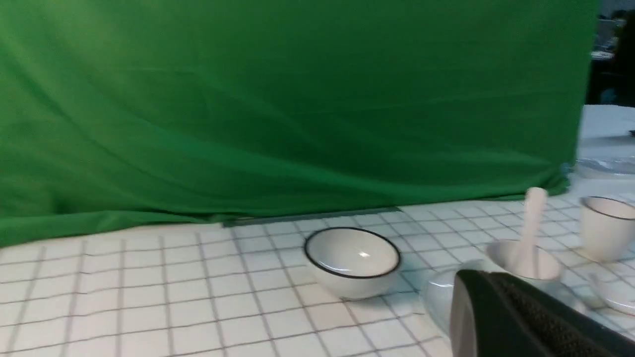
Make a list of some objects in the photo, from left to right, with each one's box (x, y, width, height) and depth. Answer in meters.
green cloth: [0, 0, 597, 246], 0.586 m
white bowl: [304, 227, 97, 72], 0.539 m
white cup: [461, 240, 102, 53], 0.446 m
white pestle: [507, 187, 41, 92], 0.471 m
white cup: [580, 196, 55, 66], 0.602 m

